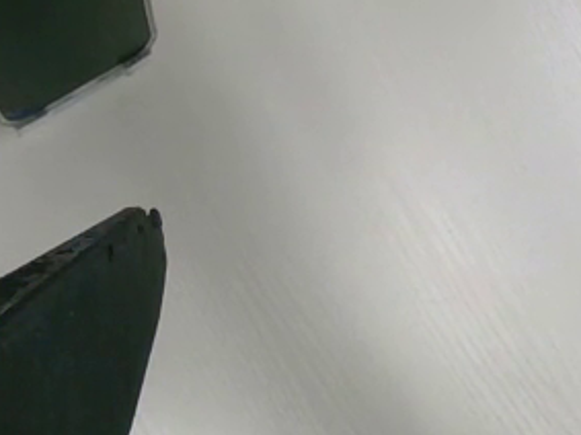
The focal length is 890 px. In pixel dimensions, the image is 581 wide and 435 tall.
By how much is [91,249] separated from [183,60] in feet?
1.018

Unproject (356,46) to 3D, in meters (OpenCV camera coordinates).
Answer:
(0.033, -0.087, 0.443)

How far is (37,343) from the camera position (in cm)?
10.8

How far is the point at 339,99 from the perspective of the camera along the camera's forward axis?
44.1cm

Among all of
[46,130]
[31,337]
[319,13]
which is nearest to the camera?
[31,337]

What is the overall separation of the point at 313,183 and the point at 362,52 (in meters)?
0.071

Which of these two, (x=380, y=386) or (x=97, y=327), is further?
(x=380, y=386)

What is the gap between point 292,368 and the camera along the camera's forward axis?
435 millimetres

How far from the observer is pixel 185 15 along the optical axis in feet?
1.398

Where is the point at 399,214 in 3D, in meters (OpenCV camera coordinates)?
(0.055, -0.002, 0.447)

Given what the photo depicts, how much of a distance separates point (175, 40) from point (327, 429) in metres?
0.199

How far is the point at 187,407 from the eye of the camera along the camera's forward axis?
1.395 ft

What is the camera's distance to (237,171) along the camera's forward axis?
43.1cm

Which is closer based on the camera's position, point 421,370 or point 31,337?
point 31,337

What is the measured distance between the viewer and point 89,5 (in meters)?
0.346

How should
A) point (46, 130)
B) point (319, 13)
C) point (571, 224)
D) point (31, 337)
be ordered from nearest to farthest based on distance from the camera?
point (31, 337) < point (46, 130) < point (319, 13) < point (571, 224)

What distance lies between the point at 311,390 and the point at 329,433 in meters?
0.023

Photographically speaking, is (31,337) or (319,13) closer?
(31,337)

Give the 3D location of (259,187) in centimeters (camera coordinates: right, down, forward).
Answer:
(-1.3, -1.5, 43.3)

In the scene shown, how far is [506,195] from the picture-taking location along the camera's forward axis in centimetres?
46.0

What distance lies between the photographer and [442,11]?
17.84 inches

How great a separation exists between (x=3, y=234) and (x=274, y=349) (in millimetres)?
131

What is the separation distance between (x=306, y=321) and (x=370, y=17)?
154mm
